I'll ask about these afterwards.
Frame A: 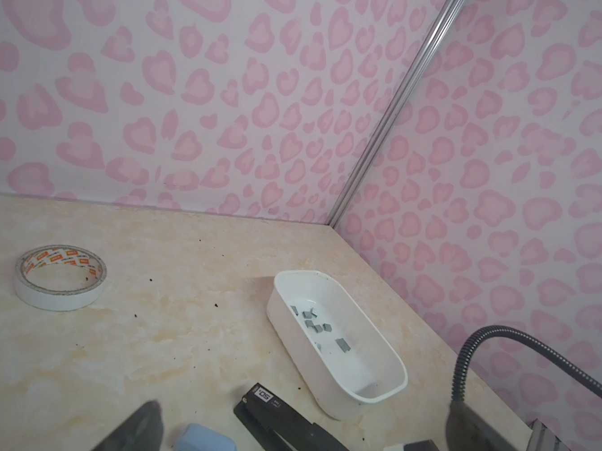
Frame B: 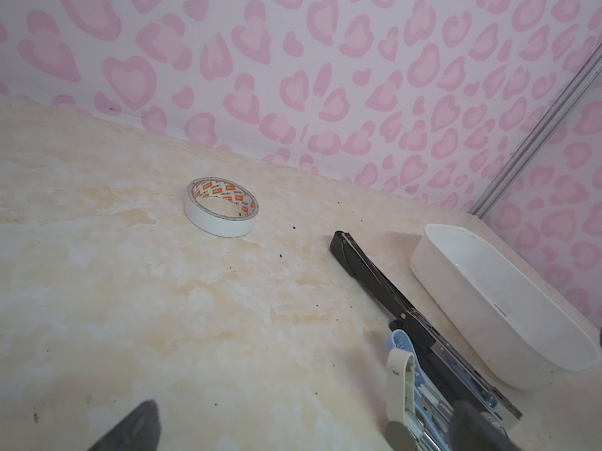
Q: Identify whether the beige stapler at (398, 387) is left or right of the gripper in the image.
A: right
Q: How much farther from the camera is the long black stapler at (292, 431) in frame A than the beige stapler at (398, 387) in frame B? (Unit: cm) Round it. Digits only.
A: 9
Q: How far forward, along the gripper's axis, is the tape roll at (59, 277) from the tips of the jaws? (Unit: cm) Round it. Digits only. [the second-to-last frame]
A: 28
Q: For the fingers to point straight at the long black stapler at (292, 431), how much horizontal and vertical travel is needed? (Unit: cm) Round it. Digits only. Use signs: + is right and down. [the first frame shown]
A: [-1, +23]
